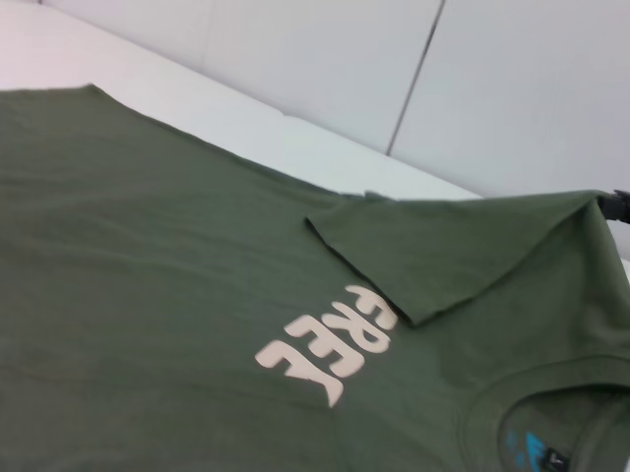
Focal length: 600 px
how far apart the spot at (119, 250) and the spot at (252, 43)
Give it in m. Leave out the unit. 0.670
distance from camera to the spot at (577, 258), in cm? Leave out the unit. 54.5
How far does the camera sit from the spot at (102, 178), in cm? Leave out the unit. 54.2
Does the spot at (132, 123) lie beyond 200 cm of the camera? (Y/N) N
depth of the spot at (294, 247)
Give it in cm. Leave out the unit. 52.7
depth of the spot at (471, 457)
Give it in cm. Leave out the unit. 34.6
